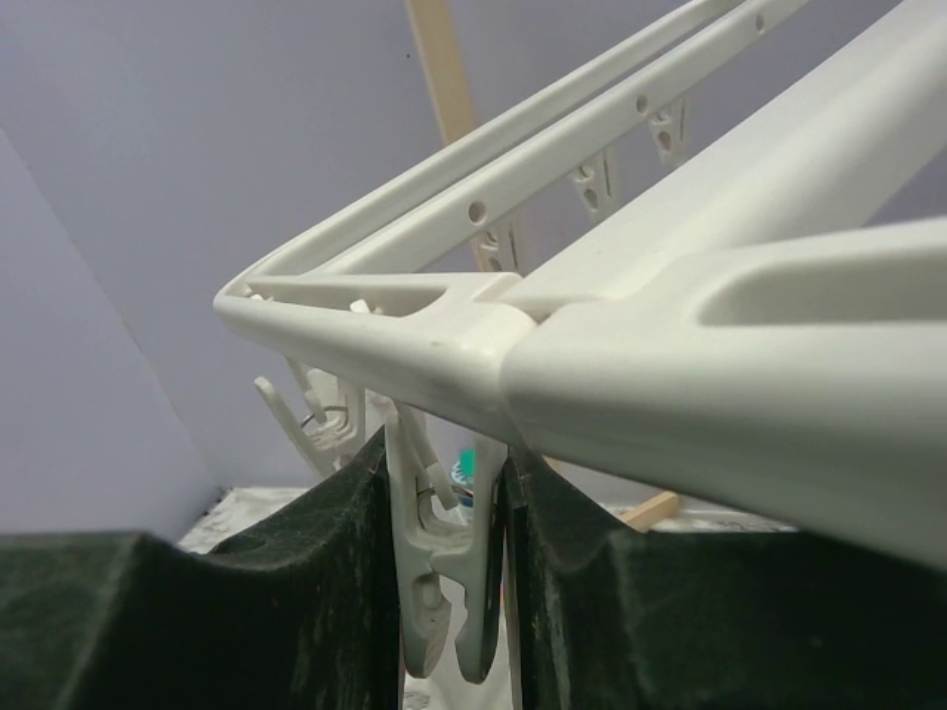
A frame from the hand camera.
I need the distance between the fingertips and the white clip @ x=432, y=546.

Approx. 1.5 in

